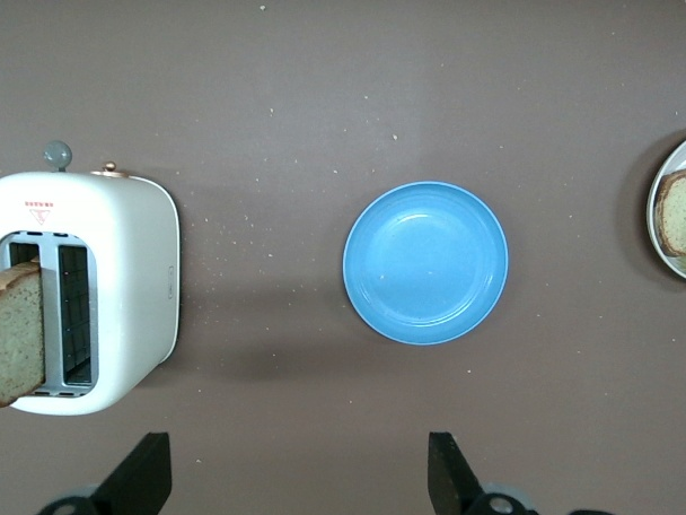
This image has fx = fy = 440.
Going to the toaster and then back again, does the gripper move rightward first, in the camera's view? no
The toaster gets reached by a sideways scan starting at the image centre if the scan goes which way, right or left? left
